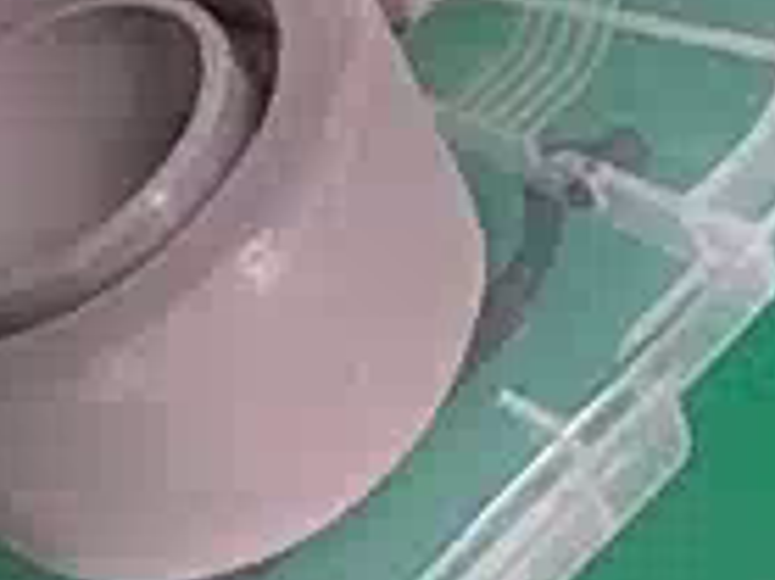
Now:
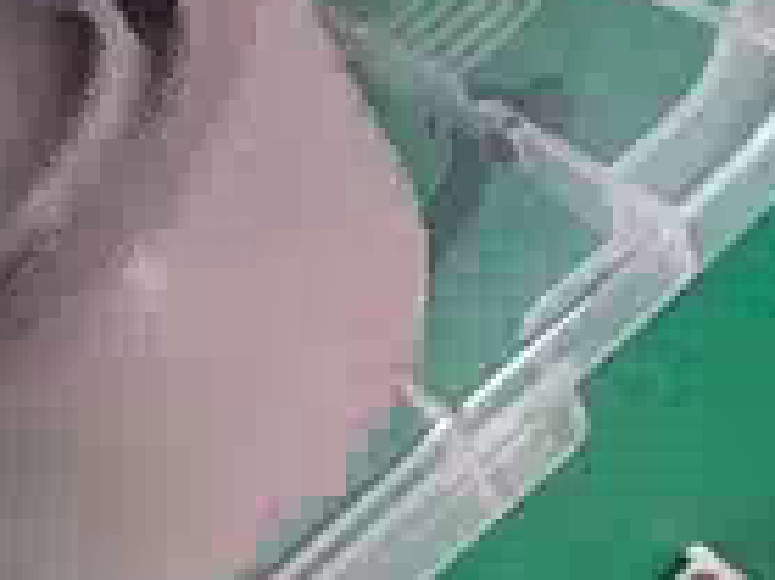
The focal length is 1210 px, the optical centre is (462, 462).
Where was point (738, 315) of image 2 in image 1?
out of view
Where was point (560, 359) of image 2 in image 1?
[659, 376]
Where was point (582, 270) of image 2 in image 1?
[670, 294]
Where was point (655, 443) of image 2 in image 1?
[727, 512]
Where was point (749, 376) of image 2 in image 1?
out of view
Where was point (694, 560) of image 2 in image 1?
out of view
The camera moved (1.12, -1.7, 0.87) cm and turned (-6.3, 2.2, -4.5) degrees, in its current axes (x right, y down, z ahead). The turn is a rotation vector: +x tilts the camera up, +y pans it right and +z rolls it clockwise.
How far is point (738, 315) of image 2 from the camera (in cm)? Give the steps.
Same point in image 1: out of view, so can't triangulate
Estimated depth: about 44.1 cm
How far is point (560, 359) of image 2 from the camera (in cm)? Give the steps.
Same point in image 1: (659, 376)
Lens distortion: small
With the camera's turn undone = (659, 376) rotated by (6.3, -2.2, 4.5) degrees = (625, 256)
Shift in y = 256 - 359 = -103 px
Pixels from centre = 256 - 462 = -206 px
Depth = (focal length * move down - pixels from centre * move ahead) / shift = (1210 * (-1.7) - (-206) * 0.87) / (-103) = (-2057 - (-179.22)) / (-103) = -1877.78 / (-103) = 18.2 cm
